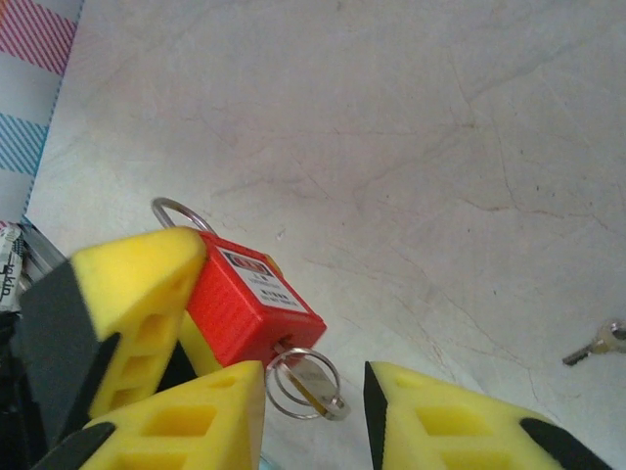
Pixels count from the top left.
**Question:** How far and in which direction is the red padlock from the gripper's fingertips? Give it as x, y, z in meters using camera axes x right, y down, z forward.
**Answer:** (-0.019, -0.014, 0.015)

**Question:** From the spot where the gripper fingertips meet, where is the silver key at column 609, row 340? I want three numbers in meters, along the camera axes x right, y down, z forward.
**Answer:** (0.146, 0.016, 0.094)

